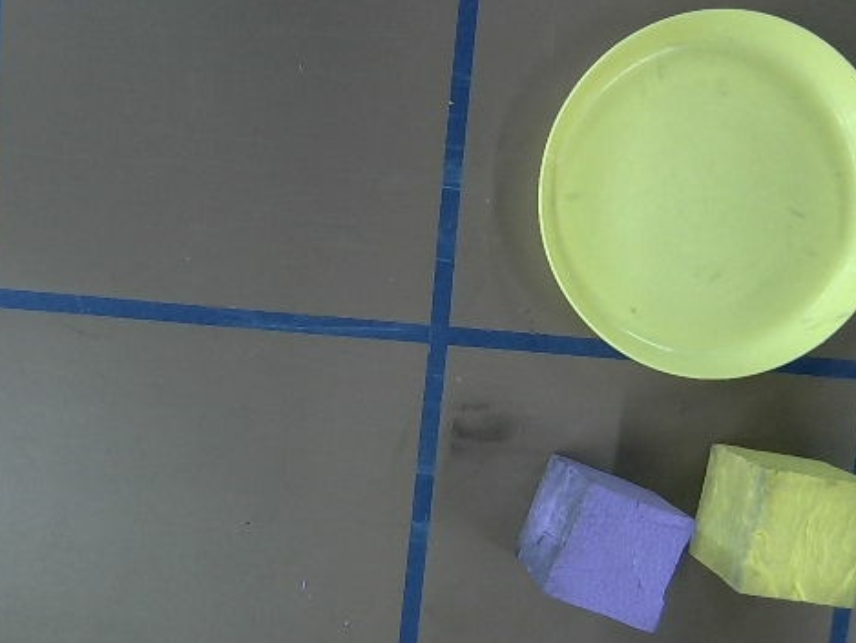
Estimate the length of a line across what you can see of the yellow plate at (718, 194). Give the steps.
Real span ~ 18.4 cm
Edge pixels: (718, 10), (718, 377)
Span in pixels = 377 - 10 = 367 px
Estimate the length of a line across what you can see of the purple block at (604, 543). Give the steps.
Real span ~ 7.8 cm
Edge pixels: (528, 515), (673, 570)
Span in pixels = sqrt((673 - 528)**2 + (570 - 515)**2) = 155 px
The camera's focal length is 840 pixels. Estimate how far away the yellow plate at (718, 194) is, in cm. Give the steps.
Depth = focal length * real span / span in pixels = 840 * 18.4 / 367 = 42.1 cm
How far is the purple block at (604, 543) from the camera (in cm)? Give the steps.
Depth = focal length * real span / span in pixels = 840 * 7.8 / 155 = 42.3 cm
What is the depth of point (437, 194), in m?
0.440
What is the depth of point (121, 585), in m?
0.454
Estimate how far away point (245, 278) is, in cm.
44.1
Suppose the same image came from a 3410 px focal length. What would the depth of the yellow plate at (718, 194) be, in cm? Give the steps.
Depth = focal length * real span / span in pixels = 3410 * 18.4 / 367 = 171.0 cm
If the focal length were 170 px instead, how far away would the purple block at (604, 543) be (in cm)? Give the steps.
Depth = focal length * real span / span in pixels = 170 * 7.8 / 155 = 8.6 cm
